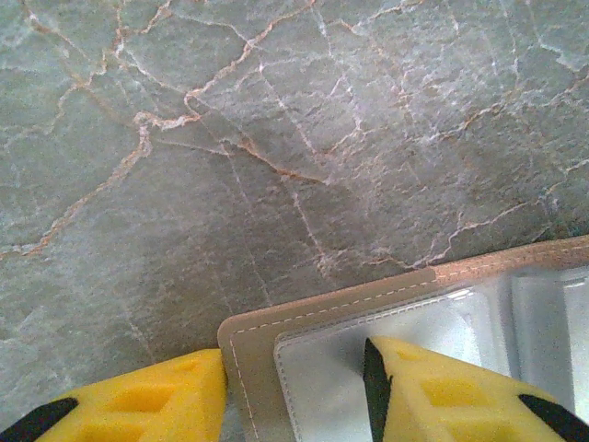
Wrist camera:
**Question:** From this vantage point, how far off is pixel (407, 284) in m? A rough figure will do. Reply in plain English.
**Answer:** The z-distance from the camera to pixel (407, 284) is 0.09 metres.

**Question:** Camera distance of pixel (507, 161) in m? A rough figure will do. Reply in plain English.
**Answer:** The distance between the lens and pixel (507, 161) is 0.09 metres.

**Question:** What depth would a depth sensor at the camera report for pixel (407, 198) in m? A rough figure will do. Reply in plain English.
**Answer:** The distance between the lens and pixel (407, 198) is 0.09 metres.

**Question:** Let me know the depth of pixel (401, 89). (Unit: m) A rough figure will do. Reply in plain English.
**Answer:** The scene depth at pixel (401, 89) is 0.09 metres.

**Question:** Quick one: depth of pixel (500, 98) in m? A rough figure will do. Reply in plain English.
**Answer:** The camera sees pixel (500, 98) at a depth of 0.09 metres.

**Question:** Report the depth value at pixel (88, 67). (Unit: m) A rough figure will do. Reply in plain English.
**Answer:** Pixel (88, 67) is at a depth of 0.08 metres.

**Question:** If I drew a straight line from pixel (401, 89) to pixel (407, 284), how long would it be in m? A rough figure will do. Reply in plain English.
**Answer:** In the real scene, pixel (401, 89) and pixel (407, 284) are separated by 0.05 metres, point to point.

